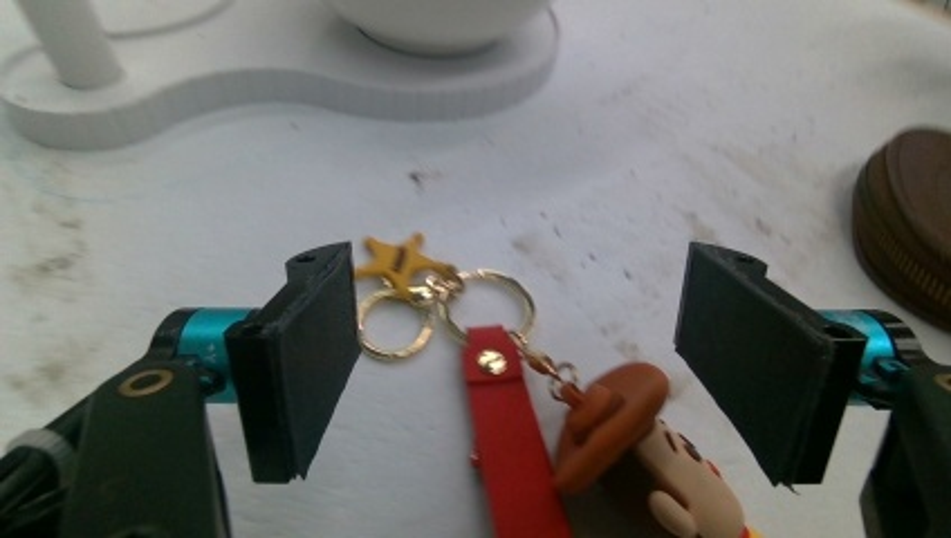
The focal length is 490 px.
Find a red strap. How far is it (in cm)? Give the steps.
Location: (512, 462)
Edges: (476, 445), (537, 428)
Apparent size = √((537 − 476)² + (445 − 428)²) = 63 px
Real size ≈ 1.6 cm
Distance = focal length × real size / apparent size = 490 × 1.6 / 63 = 12.4 cm
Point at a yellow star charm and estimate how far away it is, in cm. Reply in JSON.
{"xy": [398, 263], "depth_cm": 16.0}
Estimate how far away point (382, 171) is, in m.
0.190
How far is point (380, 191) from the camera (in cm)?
18.3
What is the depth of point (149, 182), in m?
0.169
